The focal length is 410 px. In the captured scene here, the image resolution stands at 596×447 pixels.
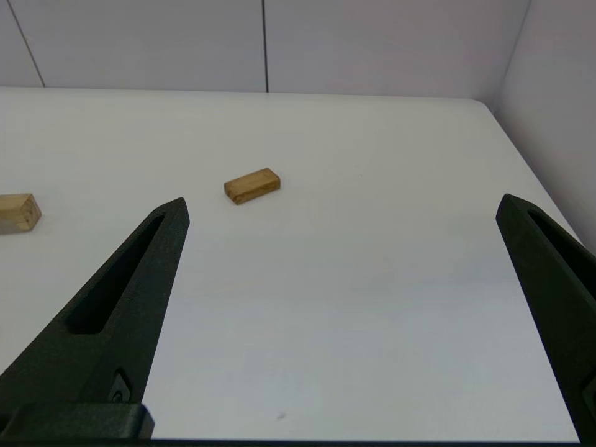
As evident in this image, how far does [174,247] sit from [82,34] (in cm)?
69.5

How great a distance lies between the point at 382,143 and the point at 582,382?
54.5cm

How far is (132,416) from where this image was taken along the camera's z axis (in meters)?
0.059

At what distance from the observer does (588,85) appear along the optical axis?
1.664 ft

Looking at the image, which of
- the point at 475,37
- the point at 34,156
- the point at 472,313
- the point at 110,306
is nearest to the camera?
the point at 110,306

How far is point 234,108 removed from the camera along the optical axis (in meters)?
0.665

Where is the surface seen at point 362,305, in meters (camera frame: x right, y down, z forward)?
(0.061, 0.079, 0.388)

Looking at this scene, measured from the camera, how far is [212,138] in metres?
0.593

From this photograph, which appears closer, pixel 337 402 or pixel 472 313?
pixel 337 402

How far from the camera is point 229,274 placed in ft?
1.330

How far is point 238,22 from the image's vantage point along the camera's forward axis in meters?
0.631

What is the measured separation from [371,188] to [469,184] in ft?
0.446

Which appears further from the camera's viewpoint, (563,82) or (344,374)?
(563,82)

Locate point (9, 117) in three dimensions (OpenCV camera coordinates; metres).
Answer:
(-0.486, -0.182, 0.622)

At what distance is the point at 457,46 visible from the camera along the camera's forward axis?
663 mm

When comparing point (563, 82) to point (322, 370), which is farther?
point (563, 82)

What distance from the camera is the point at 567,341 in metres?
0.092

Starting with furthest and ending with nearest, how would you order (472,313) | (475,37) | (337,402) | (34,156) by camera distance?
1. (475,37)
2. (34,156)
3. (472,313)
4. (337,402)

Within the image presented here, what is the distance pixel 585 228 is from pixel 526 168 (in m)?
0.117

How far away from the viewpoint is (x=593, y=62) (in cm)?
50.1

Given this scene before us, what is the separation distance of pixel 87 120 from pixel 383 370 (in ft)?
1.904

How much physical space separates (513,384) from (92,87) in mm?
766

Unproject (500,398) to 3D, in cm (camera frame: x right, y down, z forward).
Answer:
(16.8, 14.5, 32.6)
